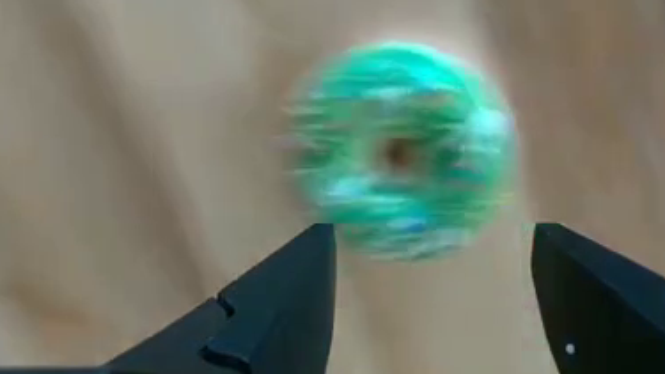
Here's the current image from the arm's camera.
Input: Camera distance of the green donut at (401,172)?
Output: Looks like 12.8 centimeters.
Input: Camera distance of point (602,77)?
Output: Looks like 12.1 centimeters.
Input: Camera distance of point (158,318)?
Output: Looks like 18.1 centimeters.
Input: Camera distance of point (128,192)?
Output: Looks like 16.5 centimeters.
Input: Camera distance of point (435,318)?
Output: Looks like 15.7 centimeters.
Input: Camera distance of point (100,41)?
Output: Looks like 14.8 centimeters.
